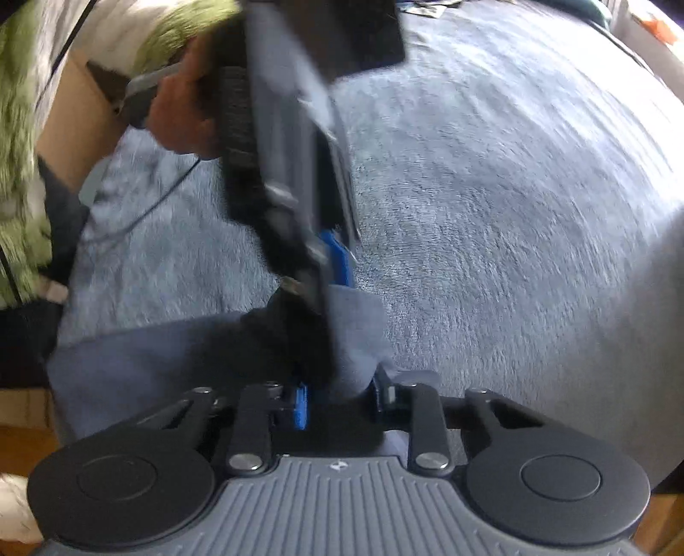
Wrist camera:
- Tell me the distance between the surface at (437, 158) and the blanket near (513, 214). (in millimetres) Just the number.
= 103
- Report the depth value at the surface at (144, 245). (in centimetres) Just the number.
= 29.3
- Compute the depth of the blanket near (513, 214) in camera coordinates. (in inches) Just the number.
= 11.2
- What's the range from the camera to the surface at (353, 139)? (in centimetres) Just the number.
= 33.0
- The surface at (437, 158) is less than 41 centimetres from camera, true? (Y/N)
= Y.
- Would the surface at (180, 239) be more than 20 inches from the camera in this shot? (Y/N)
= N.
